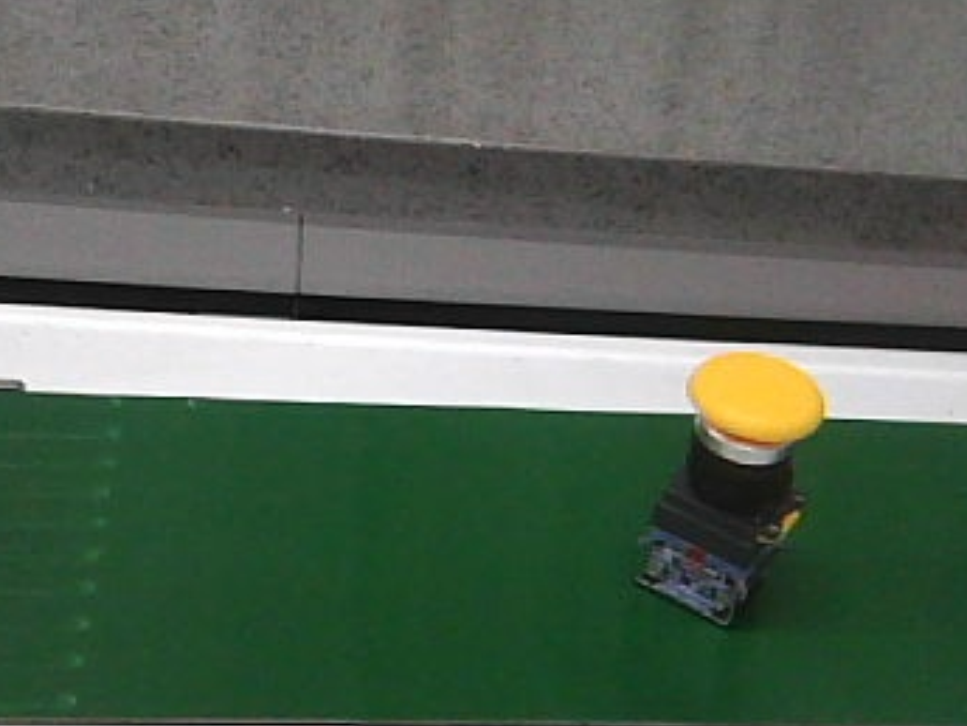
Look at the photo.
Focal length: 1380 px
If we moved the yellow-capped btn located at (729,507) instead of the camera, which way sideways would it need to go to be horizontally centred in the photo?
Left.

camera fixed. does the yellow button move left or right to get centred horizontally?
Left.

Is the yellow button narrow enough to grasp if the fingers open to 2 inches? Return a boolean.
True

